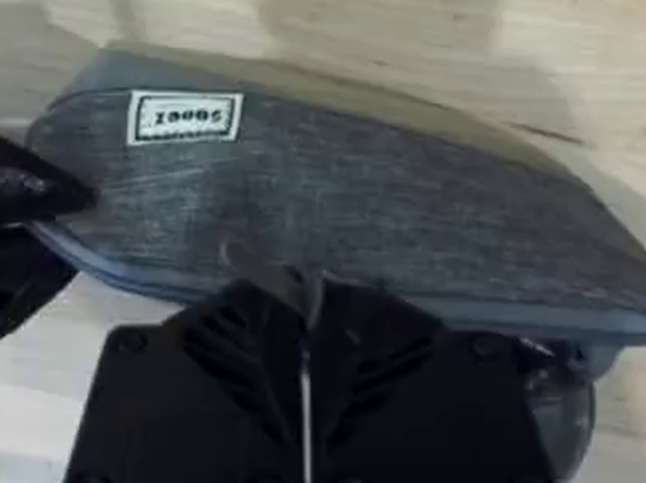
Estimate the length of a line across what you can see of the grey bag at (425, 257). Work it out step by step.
Actual size: about 20.5 cm
Endpoints: (55, 103), (635, 345)
Size in the image = sqrt((635 - 55)^2 + (345 - 103)^2) = 628 px
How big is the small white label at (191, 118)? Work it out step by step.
Actual size: about 3.6 cm
Endpoints: (130, 118), (239, 118)
Size in the image = 239 - 130 = 109 px
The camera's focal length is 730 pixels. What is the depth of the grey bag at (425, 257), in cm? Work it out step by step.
Distance = focal length * actual size / size in the image = 730 * 20.5 / 628 = 23.8 cm
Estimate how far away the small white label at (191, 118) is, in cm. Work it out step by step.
Distance = focal length * actual size / size in the image = 730 * 3.6 / 109 = 24.1 cm
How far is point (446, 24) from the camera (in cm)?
25.9
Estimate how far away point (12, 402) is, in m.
0.357
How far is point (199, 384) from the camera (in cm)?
12.8
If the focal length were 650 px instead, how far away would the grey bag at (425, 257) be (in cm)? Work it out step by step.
Distance = focal length * actual size / size in the image = 650 * 20.5 / 628 = 21.2 cm
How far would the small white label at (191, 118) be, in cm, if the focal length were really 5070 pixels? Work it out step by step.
Distance = focal length * actual size / size in the image = 5070 * 3.6 / 109 = 167.4 cm
